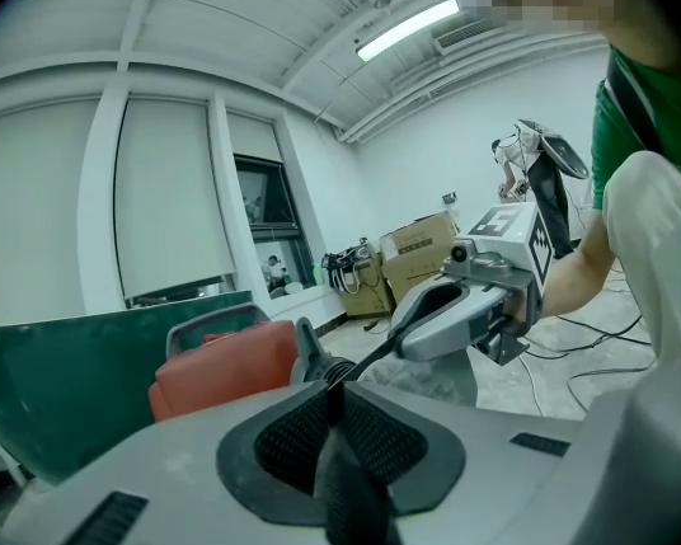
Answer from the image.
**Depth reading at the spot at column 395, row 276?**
1.40 m

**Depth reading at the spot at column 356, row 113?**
2.53 m

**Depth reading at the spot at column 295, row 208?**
2.01 m

